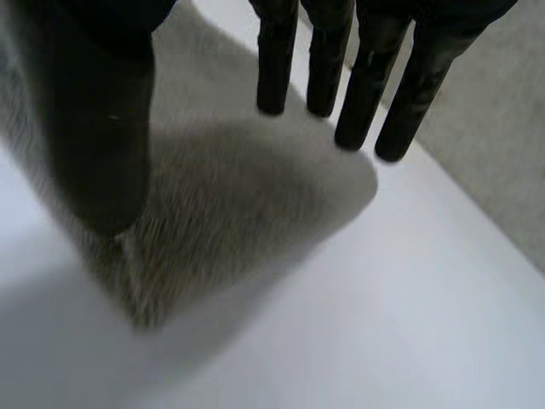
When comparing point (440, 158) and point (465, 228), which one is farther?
point (440, 158)

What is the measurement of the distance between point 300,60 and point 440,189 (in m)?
0.29

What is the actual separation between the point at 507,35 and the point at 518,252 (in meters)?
0.34

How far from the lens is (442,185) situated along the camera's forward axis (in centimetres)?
52.1

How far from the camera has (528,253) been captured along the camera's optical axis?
0.54m

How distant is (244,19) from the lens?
0.47 m

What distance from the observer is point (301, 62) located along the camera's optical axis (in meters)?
0.51

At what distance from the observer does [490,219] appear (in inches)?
21.98

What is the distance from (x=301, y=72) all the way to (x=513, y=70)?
31.9 cm

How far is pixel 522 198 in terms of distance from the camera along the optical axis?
0.53 m

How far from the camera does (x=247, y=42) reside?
0.43 meters

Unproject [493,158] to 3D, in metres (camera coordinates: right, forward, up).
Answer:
(0.362, 0.538, 0.069)

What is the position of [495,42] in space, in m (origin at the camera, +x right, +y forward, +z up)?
(0.340, 0.500, 0.240)

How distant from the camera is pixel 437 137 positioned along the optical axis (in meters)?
0.58

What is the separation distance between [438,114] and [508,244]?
0.787ft
